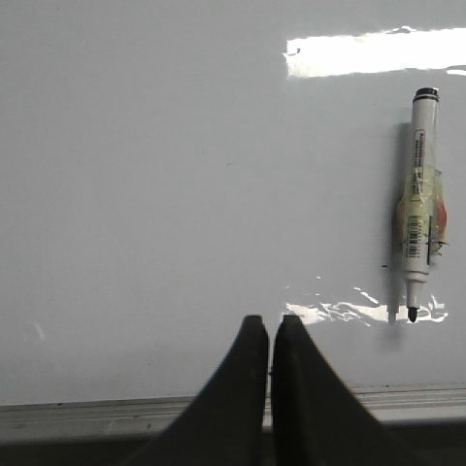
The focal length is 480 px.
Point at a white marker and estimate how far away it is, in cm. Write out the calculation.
Position in the image: (420, 206)
Edges: (398, 206), (443, 203)
Size in the image = sqrt((443 - 398)^2 + (206 - 203)^2) = 45 px
Actual size ≈ 2.6 cm
Depth = focal length * actual size / size in the image = 480 * 2.6 / 45 = 27.7 cm
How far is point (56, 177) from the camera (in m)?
0.288
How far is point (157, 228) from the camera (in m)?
0.284
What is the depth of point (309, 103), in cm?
30.8
